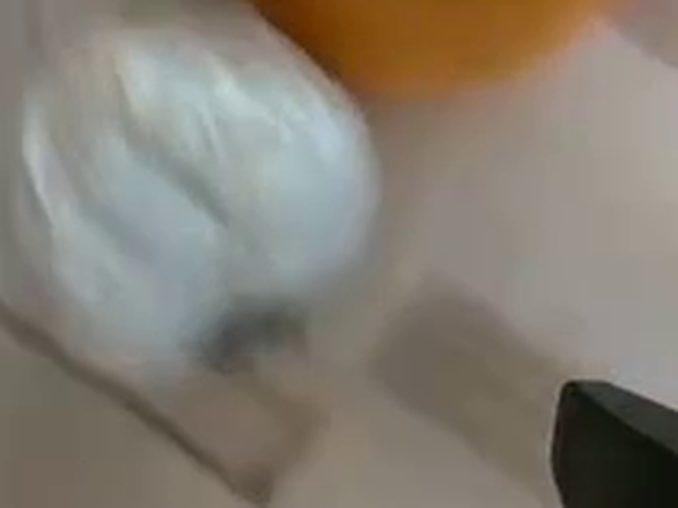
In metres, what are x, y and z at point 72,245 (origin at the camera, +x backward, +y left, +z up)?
(-0.112, 0.029, 0.001)

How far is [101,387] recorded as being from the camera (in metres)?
0.150

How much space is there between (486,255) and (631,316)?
0.023 m

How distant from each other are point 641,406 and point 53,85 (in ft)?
0.230

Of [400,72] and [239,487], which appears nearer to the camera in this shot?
[400,72]

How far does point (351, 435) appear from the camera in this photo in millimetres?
154

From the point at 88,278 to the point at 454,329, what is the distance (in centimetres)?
6.2

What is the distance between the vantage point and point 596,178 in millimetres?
159

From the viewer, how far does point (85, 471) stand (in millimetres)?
149

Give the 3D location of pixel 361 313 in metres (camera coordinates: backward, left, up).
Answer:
(-0.154, -0.003, -0.009)

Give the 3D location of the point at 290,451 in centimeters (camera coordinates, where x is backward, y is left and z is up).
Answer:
(-15.3, 0.8, -2.9)

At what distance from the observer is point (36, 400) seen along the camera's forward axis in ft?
0.487

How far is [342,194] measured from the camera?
0.384ft

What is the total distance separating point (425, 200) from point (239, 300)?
4.8cm

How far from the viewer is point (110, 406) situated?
0.150m

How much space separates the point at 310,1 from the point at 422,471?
7.1 cm

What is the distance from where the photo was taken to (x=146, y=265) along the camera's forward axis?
0.367 feet

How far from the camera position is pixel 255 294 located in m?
0.116

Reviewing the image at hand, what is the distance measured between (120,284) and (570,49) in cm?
8.0
